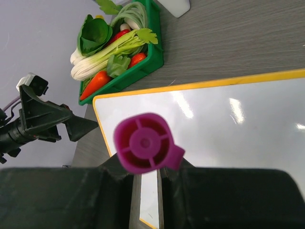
From this vantage point, how far off is the magenta marker at x=145, y=142 in meters? roughly 0.067 m
Determine whether the point at x=112, y=146 or the point at x=108, y=28 is closer to the camera. the point at x=112, y=146
Tell me which of the point at x=154, y=60 and the point at x=170, y=98 sits nearer to the lens. the point at x=170, y=98
Guess how far the point at x=132, y=198 is from the lens. Report lengths in meters. roughly 0.063 m
Determine whether the point at x=176, y=9 is positioned at a distance of less than 0.25 m from the camera. no
